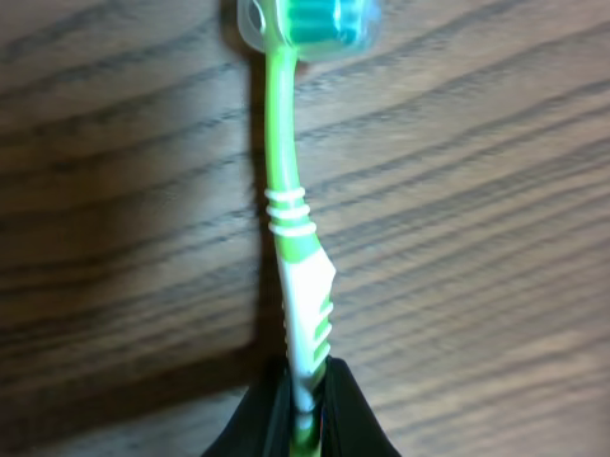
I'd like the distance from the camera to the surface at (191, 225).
approximately 0.090m
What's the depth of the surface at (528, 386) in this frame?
approximately 0.141m
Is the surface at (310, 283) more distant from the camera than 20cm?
nope
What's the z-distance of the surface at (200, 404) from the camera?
approximately 0.098m
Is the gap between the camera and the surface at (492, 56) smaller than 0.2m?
yep
